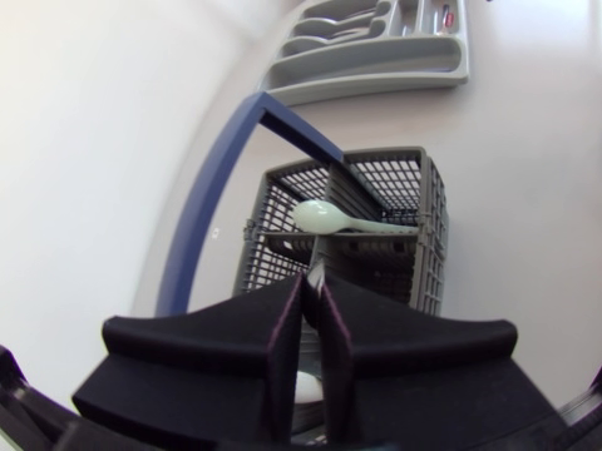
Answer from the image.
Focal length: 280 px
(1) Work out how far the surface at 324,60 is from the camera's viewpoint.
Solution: The camera is 16.4 inches from the surface at 324,60.
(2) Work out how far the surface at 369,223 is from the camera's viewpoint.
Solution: The camera is 8.8 inches from the surface at 369,223.
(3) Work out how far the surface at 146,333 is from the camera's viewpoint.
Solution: The camera is 1.6 inches from the surface at 146,333.
